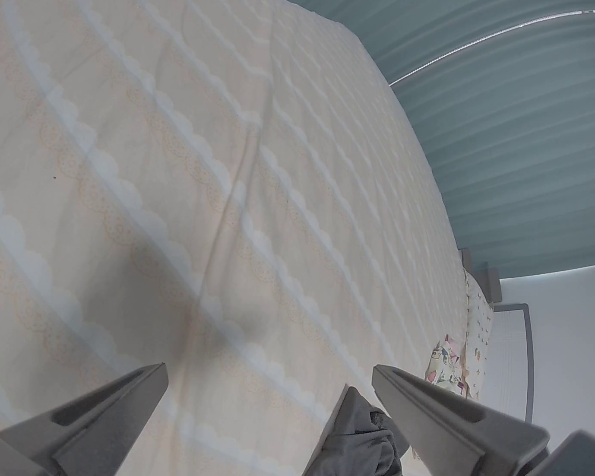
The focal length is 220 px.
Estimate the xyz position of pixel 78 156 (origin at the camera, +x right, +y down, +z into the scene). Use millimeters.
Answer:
(-140, -59, 102)

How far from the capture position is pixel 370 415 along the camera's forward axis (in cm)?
24.7

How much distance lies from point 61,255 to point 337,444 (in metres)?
0.310

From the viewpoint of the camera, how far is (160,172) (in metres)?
0.144

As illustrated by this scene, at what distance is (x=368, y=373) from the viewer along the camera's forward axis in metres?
0.284

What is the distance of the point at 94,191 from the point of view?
108mm

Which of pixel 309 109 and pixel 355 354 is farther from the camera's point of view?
pixel 309 109

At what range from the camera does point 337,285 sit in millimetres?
266

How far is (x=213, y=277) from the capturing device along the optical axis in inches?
6.18

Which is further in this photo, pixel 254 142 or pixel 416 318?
pixel 416 318

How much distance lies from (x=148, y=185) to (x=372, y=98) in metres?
0.692

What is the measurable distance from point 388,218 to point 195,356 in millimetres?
407

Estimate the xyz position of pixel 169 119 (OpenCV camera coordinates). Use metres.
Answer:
(-0.103, -0.102, 0.158)

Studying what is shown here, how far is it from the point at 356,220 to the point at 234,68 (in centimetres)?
25.7

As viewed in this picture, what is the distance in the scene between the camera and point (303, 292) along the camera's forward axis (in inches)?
8.76

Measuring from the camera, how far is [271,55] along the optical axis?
0.931ft

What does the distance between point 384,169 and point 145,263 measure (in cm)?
49.2

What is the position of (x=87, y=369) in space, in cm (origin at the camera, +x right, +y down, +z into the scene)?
(-11.9, 7.4, 8.1)

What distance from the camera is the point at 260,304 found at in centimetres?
18.2

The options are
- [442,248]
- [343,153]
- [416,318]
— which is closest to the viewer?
[343,153]

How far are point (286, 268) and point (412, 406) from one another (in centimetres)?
16.2

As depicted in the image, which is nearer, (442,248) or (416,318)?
(416,318)

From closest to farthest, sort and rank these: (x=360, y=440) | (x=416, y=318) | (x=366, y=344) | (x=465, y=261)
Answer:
(x=360, y=440), (x=366, y=344), (x=416, y=318), (x=465, y=261)
